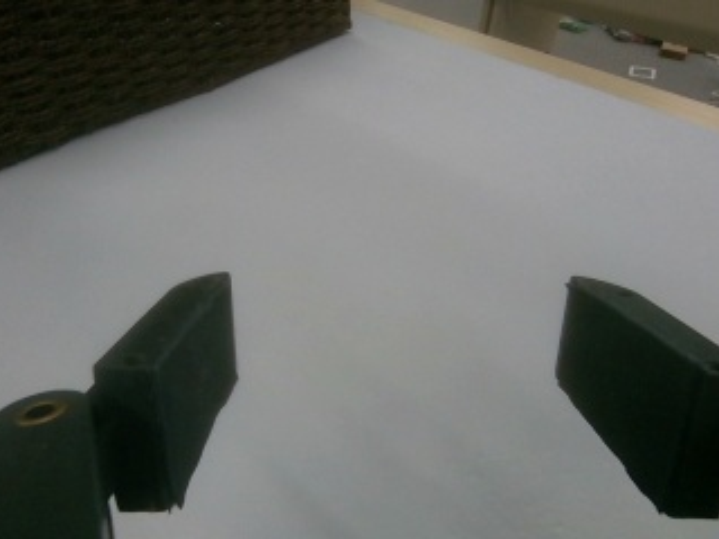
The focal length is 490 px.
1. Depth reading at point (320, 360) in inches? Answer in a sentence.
I'd estimate 8.7 inches.
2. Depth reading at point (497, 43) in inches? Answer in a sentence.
I'd estimate 21.1 inches.
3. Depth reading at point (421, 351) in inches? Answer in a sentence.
I'd estimate 8.9 inches.
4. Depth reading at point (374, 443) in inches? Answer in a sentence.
I'd estimate 7.6 inches.
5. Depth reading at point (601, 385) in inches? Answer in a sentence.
I'd estimate 3.5 inches.
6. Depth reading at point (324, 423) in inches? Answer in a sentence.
I'd estimate 7.9 inches.
